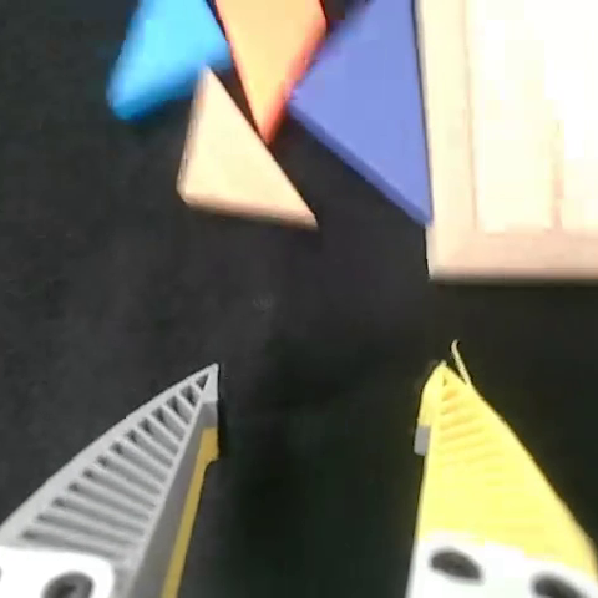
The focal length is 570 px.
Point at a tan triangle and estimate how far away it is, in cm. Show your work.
Position in the image: (231, 175)
Edges: (186, 201), (265, 145)
Size in the image = sqrt((265 - 186)^2 + (201 - 145)^2) = 97 px
Physical size ≈ 2.5 cm
Depth = focal length * physical size / size in the image = 570 * 2.5 / 97 = 14.7 cm
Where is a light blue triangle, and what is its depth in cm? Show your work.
Position in the image: (175, 37)
Edges: (113, 70), (217, 24)
Size in the image = sqrt((217 - 113)^2 + (70 - 24)^2) = 114 px
Physical size ≈ 3.2 cm
Depth = focal length * physical size / size in the image = 570 * 3.2 / 114 = 16.0 cm
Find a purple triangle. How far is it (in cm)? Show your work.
Position in the image: (358, 100)
Edges: (300, 120), (422, 109)
Size in the image = sqrt((422 - 300)^2 + (120 - 109)^2) = 122 px
Physical size ≈ 3.1 cm
Depth = focal length * physical size / size in the image = 570 * 3.1 / 122 = 14.5 cm
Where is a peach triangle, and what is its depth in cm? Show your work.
Position in the image: (274, 36)
Edges: (239, 71), (318, 44)
Size in the image = sqrt((318 - 239)^2 + (71 - 44)^2) = 83 px
Physical size ≈ 2.2 cm
Depth = focal length * physical size / size in the image = 570 * 2.2 / 83 = 15.1 cm
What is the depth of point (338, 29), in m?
0.152
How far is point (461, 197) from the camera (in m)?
0.140
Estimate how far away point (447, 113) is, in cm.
14.2
